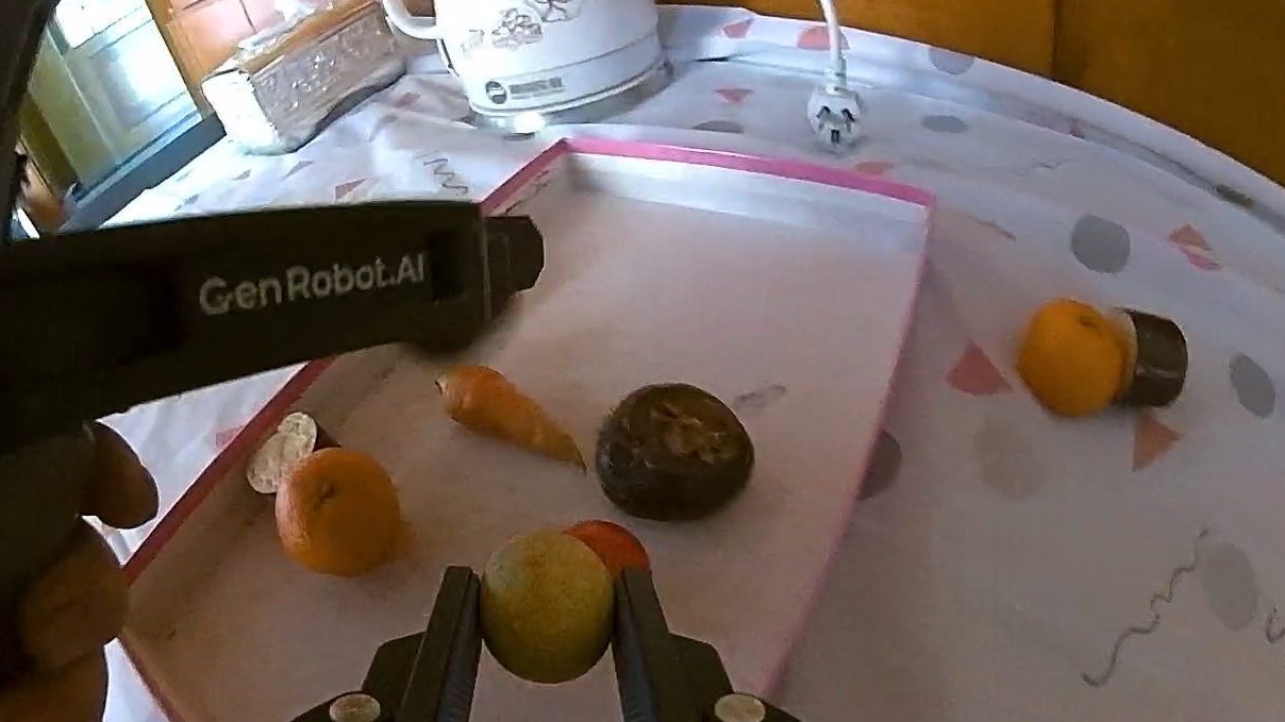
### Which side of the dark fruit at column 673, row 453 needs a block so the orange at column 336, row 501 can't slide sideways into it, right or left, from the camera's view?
Left.

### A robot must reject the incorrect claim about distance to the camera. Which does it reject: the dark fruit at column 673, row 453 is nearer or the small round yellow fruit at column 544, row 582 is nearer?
The dark fruit is nearer.

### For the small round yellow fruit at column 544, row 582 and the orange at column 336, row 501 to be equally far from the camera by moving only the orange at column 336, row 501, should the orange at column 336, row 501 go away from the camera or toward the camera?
Toward the camera.

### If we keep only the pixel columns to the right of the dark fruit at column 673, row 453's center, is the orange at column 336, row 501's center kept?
No.

